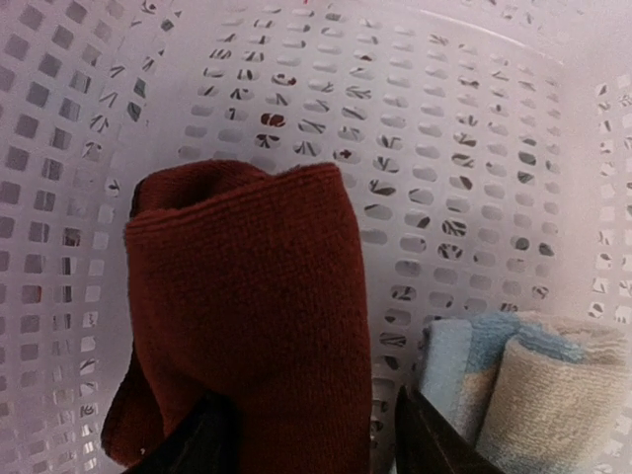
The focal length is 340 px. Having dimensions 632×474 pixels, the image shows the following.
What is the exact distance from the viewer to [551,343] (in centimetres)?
8.1

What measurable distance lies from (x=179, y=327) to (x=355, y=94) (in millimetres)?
111

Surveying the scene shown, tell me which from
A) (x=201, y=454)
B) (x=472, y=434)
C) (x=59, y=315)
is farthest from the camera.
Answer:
(x=59, y=315)

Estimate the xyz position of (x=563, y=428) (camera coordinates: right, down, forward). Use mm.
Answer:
(74, 58, 68)

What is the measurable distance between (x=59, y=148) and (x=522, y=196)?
20.1 centimetres

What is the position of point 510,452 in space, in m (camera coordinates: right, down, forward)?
(0.061, 0.068, 0.076)

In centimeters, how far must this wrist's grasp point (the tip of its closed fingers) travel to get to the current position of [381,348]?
4.3

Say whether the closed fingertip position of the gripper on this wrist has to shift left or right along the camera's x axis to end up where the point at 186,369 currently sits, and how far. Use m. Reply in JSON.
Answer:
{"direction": "left", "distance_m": 0.034}

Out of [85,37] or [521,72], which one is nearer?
[85,37]

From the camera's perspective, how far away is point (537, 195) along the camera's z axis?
130 millimetres

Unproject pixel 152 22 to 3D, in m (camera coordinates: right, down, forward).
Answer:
(-0.082, -0.107, 0.135)

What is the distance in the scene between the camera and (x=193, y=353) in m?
0.08

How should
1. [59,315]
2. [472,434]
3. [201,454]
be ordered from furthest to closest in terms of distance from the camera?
[59,315] → [472,434] → [201,454]

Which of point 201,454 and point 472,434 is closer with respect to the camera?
point 201,454

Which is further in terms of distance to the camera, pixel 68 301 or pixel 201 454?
pixel 68 301

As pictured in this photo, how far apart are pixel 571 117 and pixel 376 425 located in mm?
178

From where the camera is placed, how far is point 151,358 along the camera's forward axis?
84 millimetres

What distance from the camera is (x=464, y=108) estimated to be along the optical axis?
0.432 ft

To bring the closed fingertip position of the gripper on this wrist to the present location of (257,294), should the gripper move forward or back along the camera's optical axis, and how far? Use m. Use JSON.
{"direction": "back", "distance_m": 0.019}

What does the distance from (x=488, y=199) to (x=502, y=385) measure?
76 millimetres

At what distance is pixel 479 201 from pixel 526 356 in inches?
2.70

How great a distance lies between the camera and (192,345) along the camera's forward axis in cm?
7.6

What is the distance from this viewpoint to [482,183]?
5.11 inches

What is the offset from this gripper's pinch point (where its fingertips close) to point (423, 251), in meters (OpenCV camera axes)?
(0.043, -0.044, 0.035)

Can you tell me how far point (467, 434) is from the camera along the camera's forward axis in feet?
0.31

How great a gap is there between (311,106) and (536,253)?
118mm

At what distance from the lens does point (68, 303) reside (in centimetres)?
11.9
